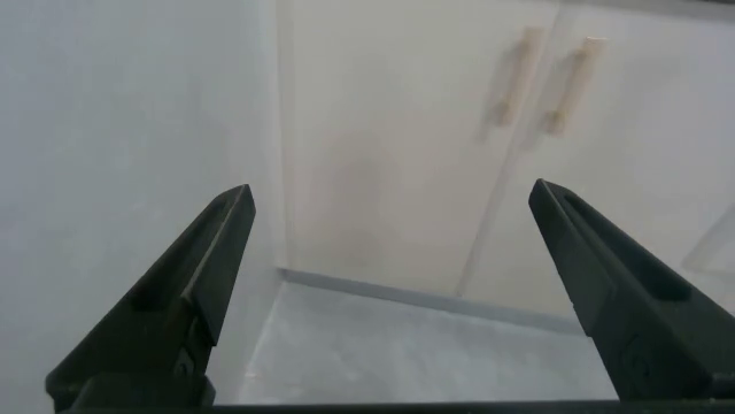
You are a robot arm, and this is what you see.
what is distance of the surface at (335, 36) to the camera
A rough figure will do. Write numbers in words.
Fifty-six centimetres.
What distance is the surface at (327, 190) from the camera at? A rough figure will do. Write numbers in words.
Seventy-two centimetres.
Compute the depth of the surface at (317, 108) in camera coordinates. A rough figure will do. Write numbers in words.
Sixty-three centimetres.
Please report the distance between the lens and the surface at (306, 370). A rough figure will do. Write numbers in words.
Eighty-one centimetres.
